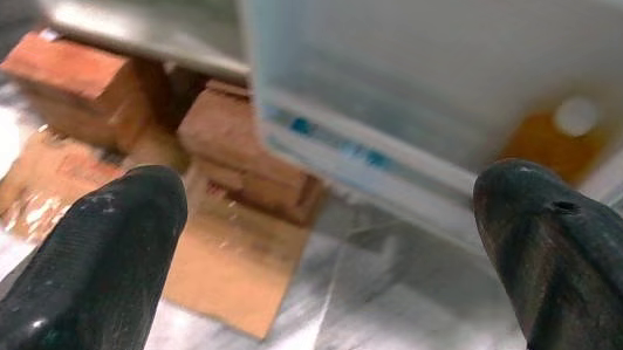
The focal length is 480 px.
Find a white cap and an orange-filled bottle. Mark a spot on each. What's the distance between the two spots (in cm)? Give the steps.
White cap: pixel (576, 115), depth ≈ 41.2 cm
Orange-filled bottle: pixel (563, 138), depth ≈ 42.2 cm
Offset across the image ≈ 2.1 cm
Depth offset = 42.2 - 41.2 = 1.0 cm
Total distance = √(offset across the image² + depth offset²) = √(2.1² + 1.0²) = 2.3 cm
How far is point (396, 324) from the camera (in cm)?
82.1
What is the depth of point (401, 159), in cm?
50.8
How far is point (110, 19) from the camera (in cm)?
83.6
